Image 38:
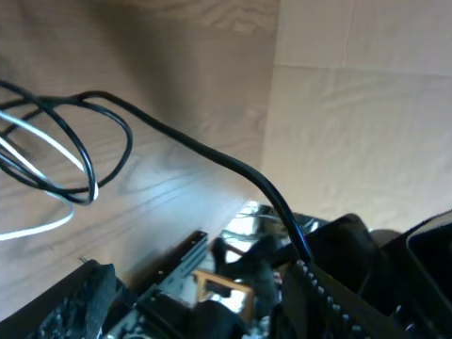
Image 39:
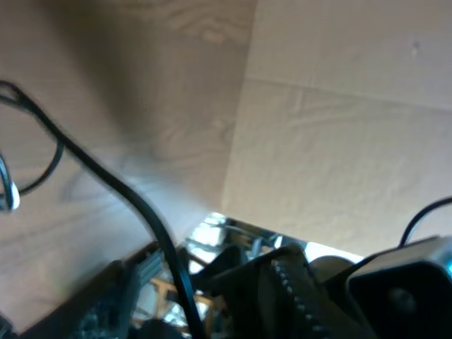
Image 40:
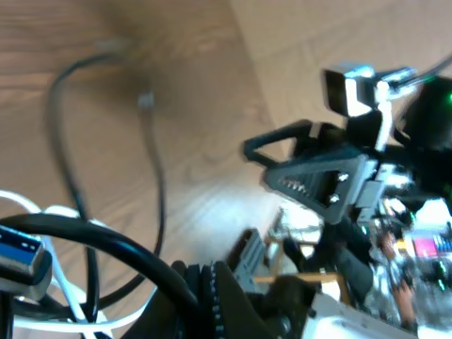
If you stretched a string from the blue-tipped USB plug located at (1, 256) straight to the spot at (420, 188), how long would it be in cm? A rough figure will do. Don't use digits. Thirty-three centimetres.
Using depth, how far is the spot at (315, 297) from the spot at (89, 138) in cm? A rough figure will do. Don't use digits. Thirty-eight centimetres.
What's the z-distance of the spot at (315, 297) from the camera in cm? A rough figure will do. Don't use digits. Forty-four centimetres.
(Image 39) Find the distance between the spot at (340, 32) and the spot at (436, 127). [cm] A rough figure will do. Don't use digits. Thirty centimetres.
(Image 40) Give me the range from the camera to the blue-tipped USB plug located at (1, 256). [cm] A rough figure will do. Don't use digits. Seven centimetres.
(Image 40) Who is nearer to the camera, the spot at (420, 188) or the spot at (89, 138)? The spot at (420, 188).
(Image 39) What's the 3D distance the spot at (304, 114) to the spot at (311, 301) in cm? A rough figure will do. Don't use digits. Seventy-six centimetres.
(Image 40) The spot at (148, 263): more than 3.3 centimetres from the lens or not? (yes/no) Yes.
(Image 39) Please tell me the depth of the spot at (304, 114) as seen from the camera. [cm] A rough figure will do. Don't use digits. Seventy-nine centimetres.
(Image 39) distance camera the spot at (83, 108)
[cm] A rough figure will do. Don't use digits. Thirty-three centimetres.
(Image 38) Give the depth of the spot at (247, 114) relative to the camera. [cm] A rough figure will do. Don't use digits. Seventy-three centimetres.
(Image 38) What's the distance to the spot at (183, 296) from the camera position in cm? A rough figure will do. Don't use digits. Fifty-six centimetres.
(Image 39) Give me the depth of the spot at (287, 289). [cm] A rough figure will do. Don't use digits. Eight centimetres.
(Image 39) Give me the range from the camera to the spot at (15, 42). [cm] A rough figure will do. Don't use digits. Twenty-four centimetres.
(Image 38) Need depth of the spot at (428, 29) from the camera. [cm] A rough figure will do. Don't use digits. Sixty-nine centimetres.
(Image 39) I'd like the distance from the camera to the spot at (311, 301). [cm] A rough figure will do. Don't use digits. Seven centimetres.
